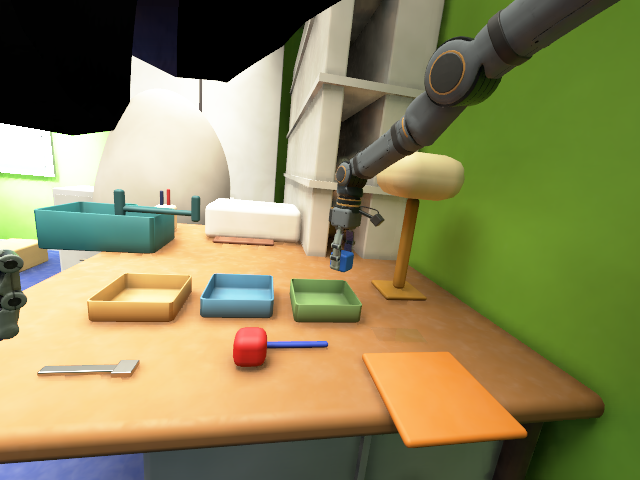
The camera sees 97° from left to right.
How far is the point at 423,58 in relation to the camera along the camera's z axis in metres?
1.137

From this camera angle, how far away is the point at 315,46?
1371 millimetres

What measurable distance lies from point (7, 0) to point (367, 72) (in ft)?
5.262

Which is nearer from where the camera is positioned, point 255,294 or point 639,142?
point 639,142

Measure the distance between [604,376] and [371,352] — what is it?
43.5cm

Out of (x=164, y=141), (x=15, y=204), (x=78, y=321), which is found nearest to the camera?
(x=78, y=321)

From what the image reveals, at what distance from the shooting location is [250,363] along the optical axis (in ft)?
1.650

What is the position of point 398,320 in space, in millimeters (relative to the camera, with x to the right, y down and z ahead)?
(209, 214, 752)

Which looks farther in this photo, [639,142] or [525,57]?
[639,142]

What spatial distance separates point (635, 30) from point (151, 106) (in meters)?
2.303

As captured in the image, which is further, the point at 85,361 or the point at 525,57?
the point at 85,361

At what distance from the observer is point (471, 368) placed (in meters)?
0.581

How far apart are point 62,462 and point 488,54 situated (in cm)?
169.2

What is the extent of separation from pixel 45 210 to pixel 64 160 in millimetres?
2707

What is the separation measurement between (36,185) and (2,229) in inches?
24.00

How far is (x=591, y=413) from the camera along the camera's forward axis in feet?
1.730

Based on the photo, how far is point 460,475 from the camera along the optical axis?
2.148ft

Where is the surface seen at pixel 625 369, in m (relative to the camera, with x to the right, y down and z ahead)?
(0.546, 0.232, 0.505)

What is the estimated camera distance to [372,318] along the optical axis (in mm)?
748

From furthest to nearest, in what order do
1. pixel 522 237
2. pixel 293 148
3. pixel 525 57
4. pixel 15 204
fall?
pixel 15 204 → pixel 293 148 → pixel 522 237 → pixel 525 57

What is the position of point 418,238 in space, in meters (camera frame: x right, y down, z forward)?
(0.422, -0.006, 1.211)

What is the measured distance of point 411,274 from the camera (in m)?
1.148

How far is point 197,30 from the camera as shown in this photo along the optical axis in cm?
2.0
